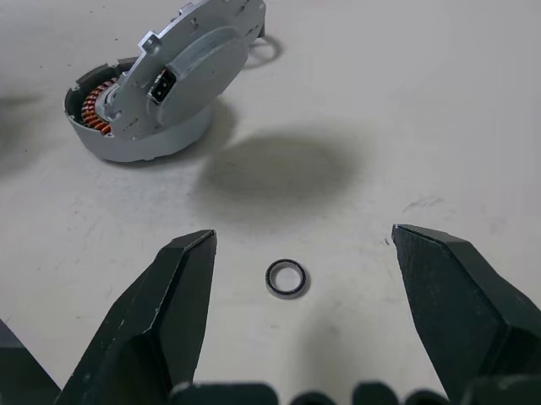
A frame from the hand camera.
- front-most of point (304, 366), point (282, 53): point (304, 366)
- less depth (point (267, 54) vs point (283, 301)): point (283, 301)
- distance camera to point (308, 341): 144 mm
